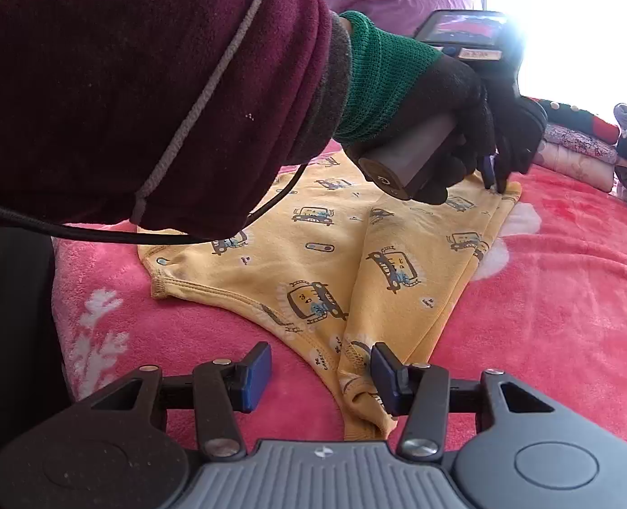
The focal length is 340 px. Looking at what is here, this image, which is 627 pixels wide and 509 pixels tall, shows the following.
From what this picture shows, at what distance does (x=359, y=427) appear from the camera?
4.89 inches

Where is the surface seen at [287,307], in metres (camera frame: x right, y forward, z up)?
(-0.014, 0.188, -0.029)

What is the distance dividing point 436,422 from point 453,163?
0.178m

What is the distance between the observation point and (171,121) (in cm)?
10.3

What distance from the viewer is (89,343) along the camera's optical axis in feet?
0.534

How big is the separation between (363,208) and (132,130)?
0.687ft

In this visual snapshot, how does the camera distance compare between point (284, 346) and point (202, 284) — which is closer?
point (284, 346)

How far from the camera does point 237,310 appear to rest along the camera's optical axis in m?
0.184

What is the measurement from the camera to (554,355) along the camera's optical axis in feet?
0.486

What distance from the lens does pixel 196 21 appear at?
8.5 cm

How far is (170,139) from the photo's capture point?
0.108 metres

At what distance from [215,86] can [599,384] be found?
0.232 metres

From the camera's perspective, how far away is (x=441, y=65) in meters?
0.153

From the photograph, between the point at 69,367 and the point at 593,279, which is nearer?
the point at 69,367

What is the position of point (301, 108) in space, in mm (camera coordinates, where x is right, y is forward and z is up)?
(-5, 129, 60)

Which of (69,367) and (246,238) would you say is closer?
(69,367)

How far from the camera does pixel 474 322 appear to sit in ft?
0.577

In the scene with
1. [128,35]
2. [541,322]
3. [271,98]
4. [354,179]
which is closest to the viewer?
[128,35]

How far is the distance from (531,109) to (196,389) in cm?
26.6

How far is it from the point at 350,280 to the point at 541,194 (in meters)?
0.286

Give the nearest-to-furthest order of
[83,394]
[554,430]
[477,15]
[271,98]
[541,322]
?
[554,430] < [271,98] < [83,394] < [541,322] < [477,15]

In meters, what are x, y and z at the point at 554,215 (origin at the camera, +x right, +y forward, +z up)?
(0.251, 0.285, 0.044)

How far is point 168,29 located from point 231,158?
57 mm
